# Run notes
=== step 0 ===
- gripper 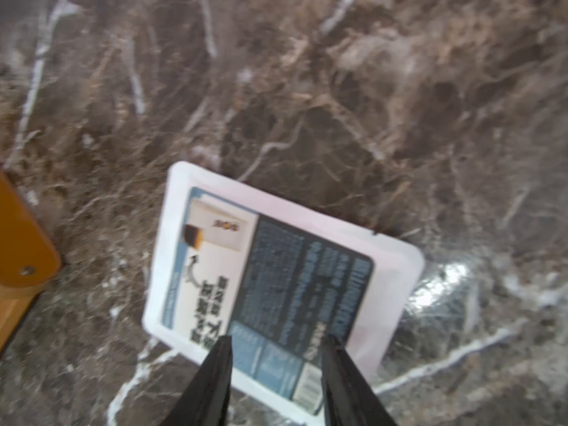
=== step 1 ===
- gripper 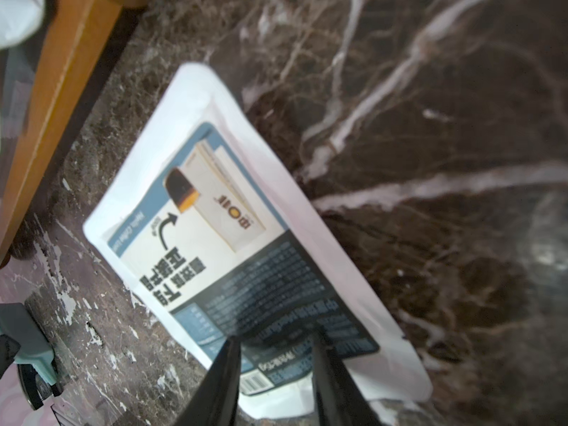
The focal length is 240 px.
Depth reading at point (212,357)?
13 cm.
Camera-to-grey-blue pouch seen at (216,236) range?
Its depth is about 10 cm.
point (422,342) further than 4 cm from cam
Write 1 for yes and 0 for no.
1
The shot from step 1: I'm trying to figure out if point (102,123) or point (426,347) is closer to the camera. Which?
Point (426,347) is nearer.
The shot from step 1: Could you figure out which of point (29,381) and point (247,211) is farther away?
point (29,381)
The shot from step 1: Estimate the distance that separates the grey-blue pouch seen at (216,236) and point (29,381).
About 64 cm apart.
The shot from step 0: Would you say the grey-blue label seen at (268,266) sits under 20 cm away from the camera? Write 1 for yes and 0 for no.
1
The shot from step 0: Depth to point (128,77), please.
Depth: 14 cm.
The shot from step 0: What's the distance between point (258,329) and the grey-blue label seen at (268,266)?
Looks like 3 cm.
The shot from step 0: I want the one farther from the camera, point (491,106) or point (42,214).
Looks like point (42,214).
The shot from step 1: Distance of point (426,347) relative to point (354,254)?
It's about 4 cm.
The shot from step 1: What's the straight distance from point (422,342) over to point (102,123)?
~18 cm
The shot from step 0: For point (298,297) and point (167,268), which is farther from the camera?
Looks like point (167,268).
